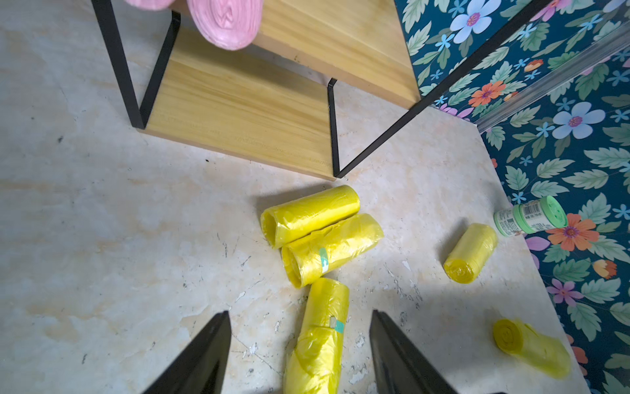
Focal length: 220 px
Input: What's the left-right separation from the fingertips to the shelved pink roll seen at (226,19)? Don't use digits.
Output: left by five centimetres
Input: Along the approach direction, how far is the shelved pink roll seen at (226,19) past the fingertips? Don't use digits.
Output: ten centimetres
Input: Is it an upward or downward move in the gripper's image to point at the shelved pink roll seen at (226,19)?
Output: up
